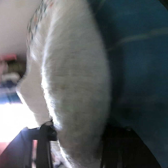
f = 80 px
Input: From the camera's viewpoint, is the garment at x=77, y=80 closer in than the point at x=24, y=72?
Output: Yes
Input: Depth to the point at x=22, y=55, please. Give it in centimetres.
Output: Approx. 111.2 centimetres
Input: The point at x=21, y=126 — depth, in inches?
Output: Approx. 49.5 inches
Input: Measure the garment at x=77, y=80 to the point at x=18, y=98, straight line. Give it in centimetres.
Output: Approx. 180.3 centimetres
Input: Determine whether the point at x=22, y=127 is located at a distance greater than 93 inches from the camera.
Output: No
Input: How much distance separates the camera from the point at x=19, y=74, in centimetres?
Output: Approx. 118.9 centimetres
